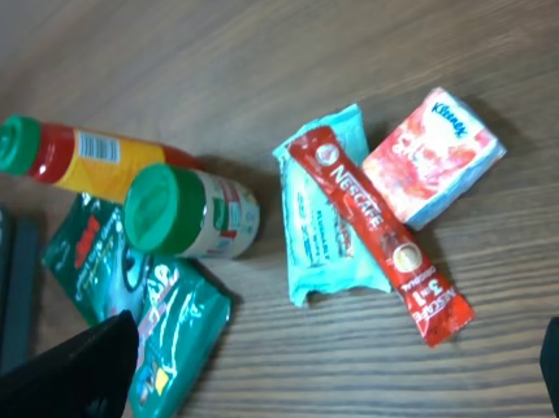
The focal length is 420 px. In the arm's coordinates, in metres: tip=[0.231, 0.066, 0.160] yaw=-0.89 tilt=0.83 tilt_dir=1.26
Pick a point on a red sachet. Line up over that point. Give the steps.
Red sachet: pixel (440, 308)
Going straight down, the gripper lands at: (499, 306)
Gap right in the image ≈ -0.031 m
Gap up in the image ≈ 0.000 m
Image right, in the arm's axes = (cos(yaw), sin(yaw)) = (cos(-0.89), sin(-0.89)) = (0.629, -0.777)
Image up, in the arm's axes = (-sin(yaw), cos(yaw)) = (0.777, 0.629)
Move = gap right × image right + gap up × image up = -0.031 × (0.629, -0.777) + 0.000 × (0.777, 0.629) = (-0.019, 0.024) m
Target = tip + move = (0.231, 0.066) + (-0.019, 0.024) = (0.212, 0.090) m
Distance to move = √((-0.019)² + 0.024²) = 0.031 m
Lined up before the move (within 0.02 m)? 0.031 ≥ 0.02, so no
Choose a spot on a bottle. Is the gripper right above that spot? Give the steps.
Bottle: pixel (81, 160)
Going straight down, the gripper lands at: (499, 306)
Gap right in the image ≈ -0.258 m
Gap up in the image ≈ 0.099 m
Image right, in the arm's axes = (cos(yaw), sin(yaw)) = (cos(-0.89), sin(-0.89)) = (0.629, -0.777)
Image up, in the arm's axes = (-sin(yaw), cos(yaw)) = (0.777, 0.629)
Move = gap right × image right + gap up × image up = -0.258 × (0.629, -0.777) + 0.099 × (0.777, 0.629) = (-0.085, 0.263) m
Target = tip + move = (0.231, 0.066) + (-0.085, 0.263) = (0.146, 0.329) m
Distance to move = √((-0.085)² + 0.263²) = 0.276 m
Lined up (within 0.02 m)? 0.276 ≥ 0.02, so no
